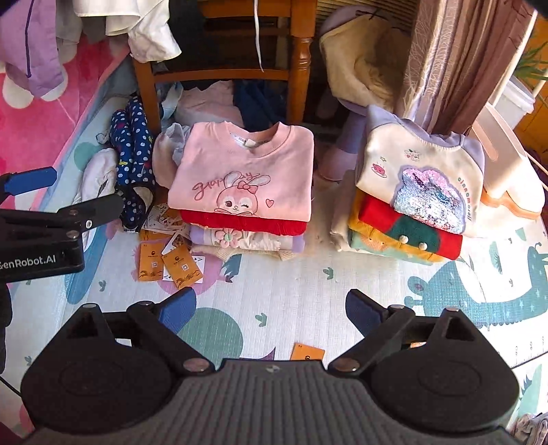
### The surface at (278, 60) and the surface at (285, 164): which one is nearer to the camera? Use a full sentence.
In this photo, of the surface at (278, 60) and the surface at (285, 164), the one closer to the camera is the surface at (285, 164).

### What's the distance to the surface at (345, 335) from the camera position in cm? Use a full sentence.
The surface at (345, 335) lies at roughly 43.8 centimetres from the camera.

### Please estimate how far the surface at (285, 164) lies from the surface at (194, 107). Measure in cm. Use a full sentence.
The surface at (285, 164) and the surface at (194, 107) are 40.6 centimetres apart.

